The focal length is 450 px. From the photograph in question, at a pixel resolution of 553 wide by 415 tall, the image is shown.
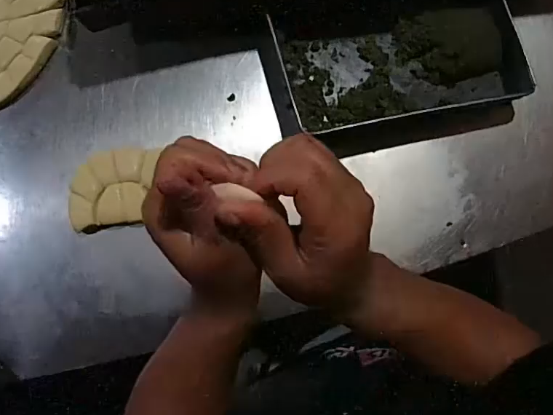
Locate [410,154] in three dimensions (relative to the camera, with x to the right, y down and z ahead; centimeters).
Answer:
(19.4, -7.9, 63.2)

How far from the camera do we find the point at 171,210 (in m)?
0.241

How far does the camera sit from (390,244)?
61.1 cm

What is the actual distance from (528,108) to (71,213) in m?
0.730

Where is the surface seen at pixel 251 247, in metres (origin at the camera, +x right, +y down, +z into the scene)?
(-0.014, 0.022, 0.248)

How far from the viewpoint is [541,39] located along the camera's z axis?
0.649 metres

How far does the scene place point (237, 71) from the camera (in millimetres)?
641

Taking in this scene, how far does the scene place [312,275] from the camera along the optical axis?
0.254 meters

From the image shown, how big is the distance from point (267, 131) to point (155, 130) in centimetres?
16.3

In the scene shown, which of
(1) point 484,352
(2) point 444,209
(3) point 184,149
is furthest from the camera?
(2) point 444,209

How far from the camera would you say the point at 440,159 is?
63.2cm

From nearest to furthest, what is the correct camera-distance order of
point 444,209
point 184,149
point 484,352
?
1. point 184,149
2. point 484,352
3. point 444,209

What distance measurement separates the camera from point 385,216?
0.614 meters

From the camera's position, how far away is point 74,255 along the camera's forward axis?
0.604 metres

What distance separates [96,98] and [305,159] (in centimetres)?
50.3

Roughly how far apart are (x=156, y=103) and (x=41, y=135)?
0.194 m

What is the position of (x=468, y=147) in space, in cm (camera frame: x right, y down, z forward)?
(29.0, -9.3, 63.2)

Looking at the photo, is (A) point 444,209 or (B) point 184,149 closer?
(B) point 184,149

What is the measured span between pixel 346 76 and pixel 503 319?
42.3 cm

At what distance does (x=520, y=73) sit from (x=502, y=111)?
0.074 metres

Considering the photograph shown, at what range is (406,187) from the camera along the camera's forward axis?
2.043 ft
